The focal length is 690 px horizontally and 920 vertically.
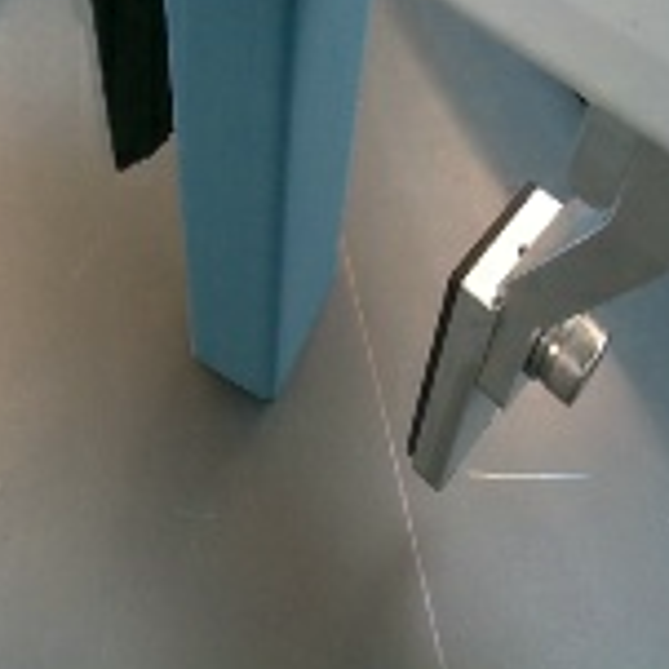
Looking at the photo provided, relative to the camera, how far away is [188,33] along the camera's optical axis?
0.120m

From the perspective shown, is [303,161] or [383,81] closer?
[303,161]

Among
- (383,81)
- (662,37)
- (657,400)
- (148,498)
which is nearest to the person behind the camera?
(662,37)

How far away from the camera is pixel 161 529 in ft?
0.512

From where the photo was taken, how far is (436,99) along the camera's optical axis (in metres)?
0.237

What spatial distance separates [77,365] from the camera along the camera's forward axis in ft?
0.571

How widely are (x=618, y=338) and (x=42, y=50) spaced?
0.635 feet

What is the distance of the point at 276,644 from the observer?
0.483 feet

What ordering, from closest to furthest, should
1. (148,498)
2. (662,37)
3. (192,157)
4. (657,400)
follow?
(662,37) → (192,157) → (148,498) → (657,400)

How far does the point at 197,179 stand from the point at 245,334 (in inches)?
1.29

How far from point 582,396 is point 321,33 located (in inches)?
4.12

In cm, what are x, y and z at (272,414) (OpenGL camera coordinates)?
(-1.6, -1.5, -17.4)

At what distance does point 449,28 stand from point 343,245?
89 millimetres

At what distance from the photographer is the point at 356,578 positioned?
0.157 metres

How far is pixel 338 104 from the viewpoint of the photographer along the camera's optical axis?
148 mm

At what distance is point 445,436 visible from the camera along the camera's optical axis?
13.9 cm

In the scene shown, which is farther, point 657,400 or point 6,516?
point 657,400

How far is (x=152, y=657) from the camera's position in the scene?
0.467ft

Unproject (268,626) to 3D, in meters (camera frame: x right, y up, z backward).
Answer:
(-0.015, -0.048, -0.149)

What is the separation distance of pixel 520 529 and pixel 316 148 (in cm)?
8.2

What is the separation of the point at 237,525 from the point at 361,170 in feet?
0.319

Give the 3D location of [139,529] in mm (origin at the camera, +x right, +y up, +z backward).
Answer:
(-45, -34, -155)

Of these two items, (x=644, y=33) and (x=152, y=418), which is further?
(x=152, y=418)
